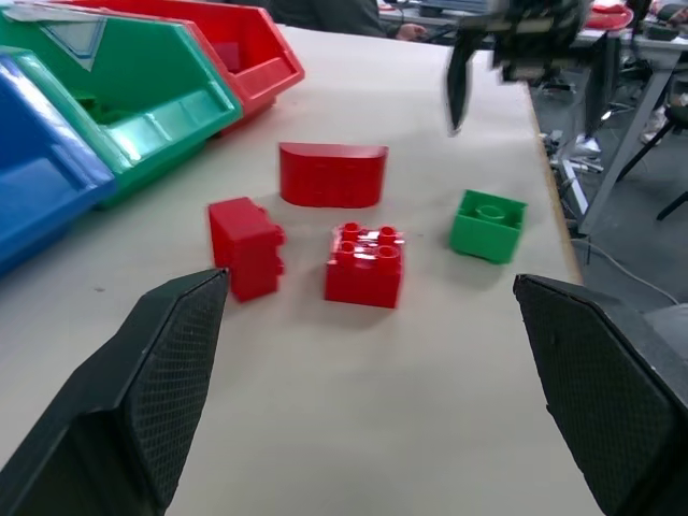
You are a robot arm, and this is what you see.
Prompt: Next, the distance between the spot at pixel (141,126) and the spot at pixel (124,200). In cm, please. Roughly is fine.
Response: 4

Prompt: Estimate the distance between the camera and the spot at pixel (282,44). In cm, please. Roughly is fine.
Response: 37

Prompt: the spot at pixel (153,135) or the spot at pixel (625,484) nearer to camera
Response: spot at pixel (625,484)

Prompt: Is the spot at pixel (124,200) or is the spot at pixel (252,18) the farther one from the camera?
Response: spot at pixel (252,18)

